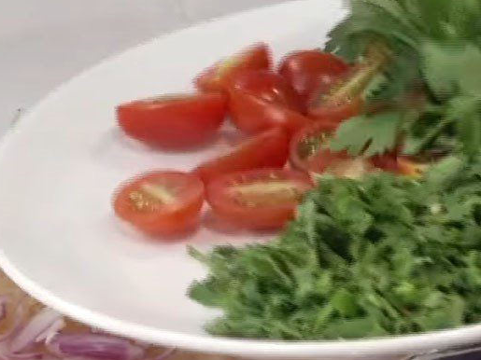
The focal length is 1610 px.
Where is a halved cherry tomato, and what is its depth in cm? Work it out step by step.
Pixel: (174, 118)
Endpoints: (119, 123), (225, 114)
Span in the image = √((225 - 119)² + (123 - 114)²) = 106 px
Actual span ≈ 3.1 cm
Distance from the camera = focal length × actual span / span in the image = 1610 × 3.1 / 106 = 47.1 cm
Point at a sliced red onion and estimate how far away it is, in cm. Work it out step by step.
Pixel: (96, 347)
Endpoints: (47, 342), (144, 353)
Span in the image = √((144 - 47)² + (353 - 342)²) = 98 px
Actual span ≈ 2.5 cm
Distance from the camera = focal length × actual span / span in the image = 1610 × 2.5 / 98 = 41.1 cm
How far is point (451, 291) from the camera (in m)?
0.38
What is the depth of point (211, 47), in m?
0.51
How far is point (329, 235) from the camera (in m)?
0.39
